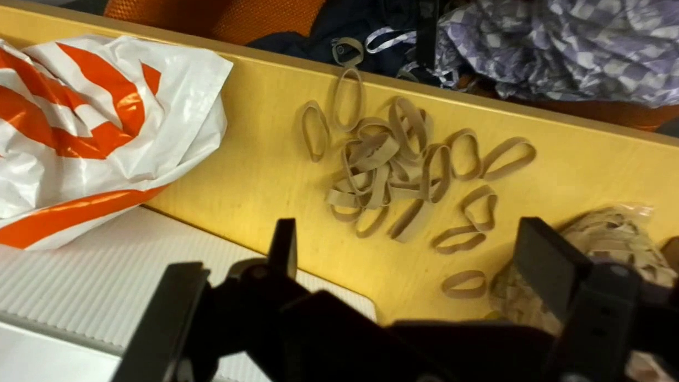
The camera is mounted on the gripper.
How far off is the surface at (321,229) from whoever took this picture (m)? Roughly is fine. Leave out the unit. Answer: 0.42
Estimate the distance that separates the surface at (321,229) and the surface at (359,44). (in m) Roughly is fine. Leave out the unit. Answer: 0.28
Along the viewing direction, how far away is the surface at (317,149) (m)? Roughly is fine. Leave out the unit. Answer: 0.37
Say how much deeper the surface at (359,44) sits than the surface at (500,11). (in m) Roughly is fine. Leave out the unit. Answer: 0.15
